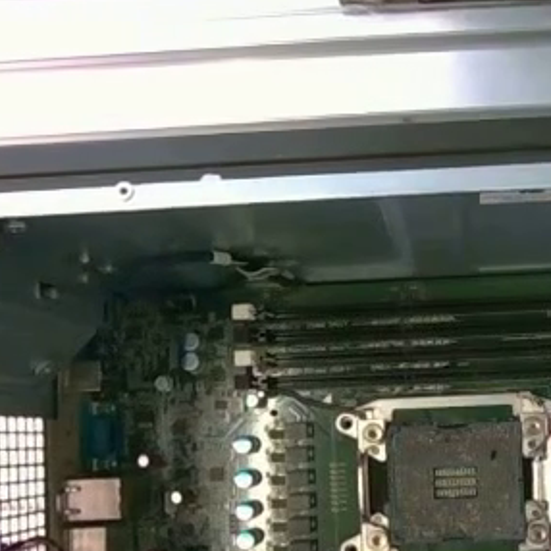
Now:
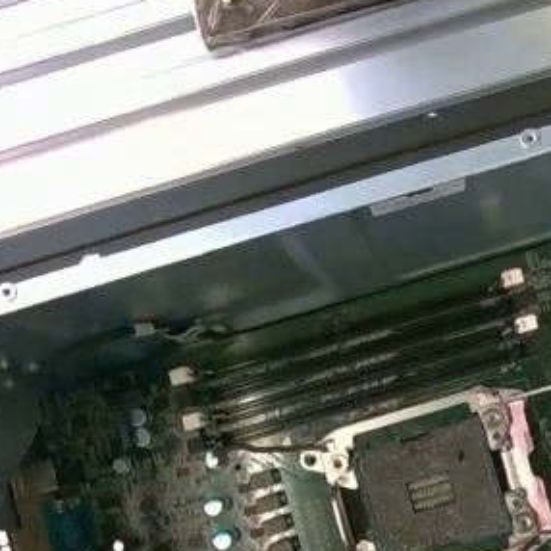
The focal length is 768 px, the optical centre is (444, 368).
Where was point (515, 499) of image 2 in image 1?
[535, 510]
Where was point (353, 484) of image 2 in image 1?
[382, 456]
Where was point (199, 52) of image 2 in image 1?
[331, 4]
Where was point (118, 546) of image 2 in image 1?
[143, 460]
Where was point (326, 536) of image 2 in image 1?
[344, 500]
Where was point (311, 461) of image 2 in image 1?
[346, 424]
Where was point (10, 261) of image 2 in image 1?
[133, 161]
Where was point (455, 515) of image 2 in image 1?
[473, 510]
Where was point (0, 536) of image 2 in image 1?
[37, 423]
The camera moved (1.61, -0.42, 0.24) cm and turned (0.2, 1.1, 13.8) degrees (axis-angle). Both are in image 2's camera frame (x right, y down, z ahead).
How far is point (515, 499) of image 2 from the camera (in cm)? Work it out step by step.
In image 1: (535, 510)
Lens distortion: small
Corrected for the turn = (535, 510) rotated by (-0.2, -1.1, -13.8) degrees = (552, 488)
Disparity in x = 552 - 515 = 37 px
Pixels from centre = 552 - 444 = 108 px
Depth = (focal length * move right - pixels from centre * move ahead) / disparity = (768 * 1.61 - 108 * 0.24) / 37 = (1236.48 - 25.92) / 37 = 1210.56 / 37 = 32.7 cm
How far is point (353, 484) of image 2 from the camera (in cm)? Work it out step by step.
In image 1: (382, 456)
Lens distortion: small
Corrected for the turn = (382, 456) rotated by (-0.2, -1.1, -13.8) degrees = (390, 473)
Disparity in x = 390 - 353 = 37 px
Pixels from centre = 390 - 444 = -54 px
Depth = (focal length * move right - pixels from centre * move ahead) / disparity = (768 * 1.61 - (-54) * 0.24) / 37 = (1236.48 - (-12.96)) / 37 = 1249.44 / 37 = 33.8 cm
